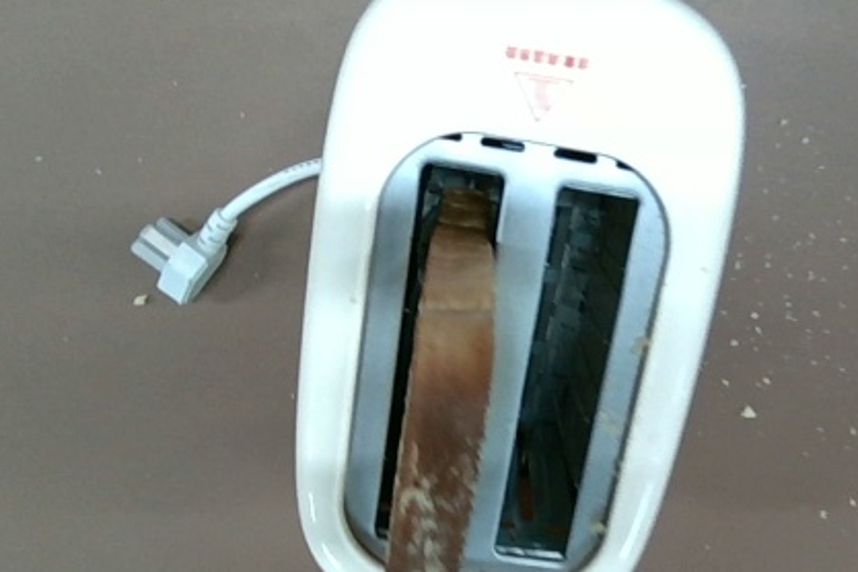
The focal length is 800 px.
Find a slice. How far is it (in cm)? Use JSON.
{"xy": [443, 420], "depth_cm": 18.1}
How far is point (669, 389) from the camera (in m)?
0.26
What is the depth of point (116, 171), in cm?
39.3
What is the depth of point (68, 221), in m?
0.40
